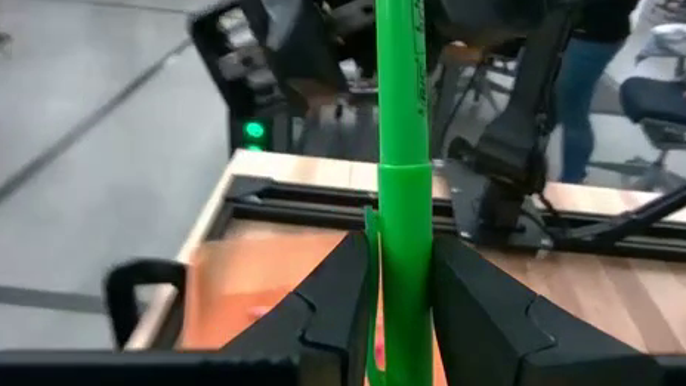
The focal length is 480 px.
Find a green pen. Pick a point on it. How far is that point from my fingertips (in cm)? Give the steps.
Where the fingertips would meet: at (408, 257), depth: about 11.0 cm
Green pen: at (401, 224), depth: about 10.1 cm
Forward = object depth - fingertip depth = 10.1 - 11.0 = -0.9 cm
Right of the fingertips: about -0.2 cm
Down from the fingertips: about -0.9 cm
Straight-line distance = sqrt(forward^2 + right^2 + down^2) = sqrt((-0.9)^2 + (-0.2)^2 + (-0.9)^2) = 1.3 cm
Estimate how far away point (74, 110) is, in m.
2.688
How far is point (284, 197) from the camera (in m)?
0.681
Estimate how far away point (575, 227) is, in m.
0.675
